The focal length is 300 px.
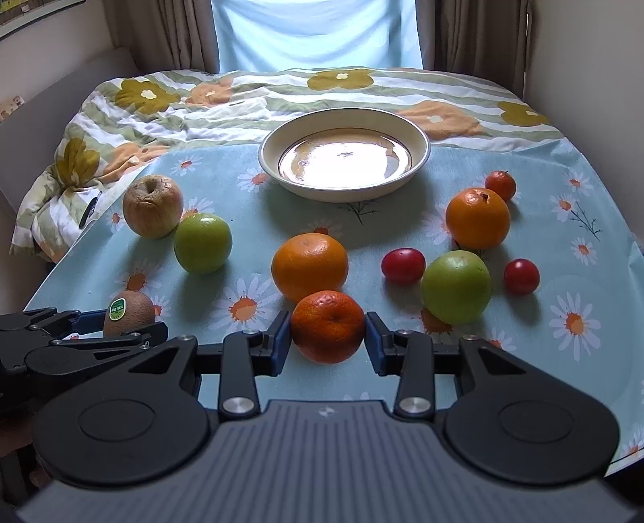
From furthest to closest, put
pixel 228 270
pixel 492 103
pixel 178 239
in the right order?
pixel 492 103
pixel 228 270
pixel 178 239

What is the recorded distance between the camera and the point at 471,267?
19.0cm

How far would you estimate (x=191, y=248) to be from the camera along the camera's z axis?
240 mm

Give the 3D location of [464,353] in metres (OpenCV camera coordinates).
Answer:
(0.042, 0.032, 0.080)

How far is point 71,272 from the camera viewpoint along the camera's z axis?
9.87 inches

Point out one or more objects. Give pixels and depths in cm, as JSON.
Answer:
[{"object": "cream dish", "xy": [419, 161], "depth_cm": 30.9}, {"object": "flowered quilt", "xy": [161, 117], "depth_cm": 100.4}, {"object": "small mandarin", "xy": [328, 326], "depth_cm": 12.2}, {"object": "tiny mandarin", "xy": [500, 185], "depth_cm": 28.0}]

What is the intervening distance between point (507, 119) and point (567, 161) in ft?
1.965

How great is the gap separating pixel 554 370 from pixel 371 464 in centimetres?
22.0

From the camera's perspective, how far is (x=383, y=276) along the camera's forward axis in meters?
0.247

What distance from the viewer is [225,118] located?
0.954 m

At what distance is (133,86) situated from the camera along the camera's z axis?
1.009 meters

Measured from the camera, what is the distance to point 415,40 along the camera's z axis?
125.5 centimetres

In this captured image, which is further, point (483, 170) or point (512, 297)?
point (483, 170)

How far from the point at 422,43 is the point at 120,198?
150.4 cm

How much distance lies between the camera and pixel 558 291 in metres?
0.212

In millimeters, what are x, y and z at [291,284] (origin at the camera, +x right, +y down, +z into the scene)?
(-24, 27, 215)

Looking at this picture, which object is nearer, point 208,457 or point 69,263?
point 208,457

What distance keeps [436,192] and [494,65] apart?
4.535 feet
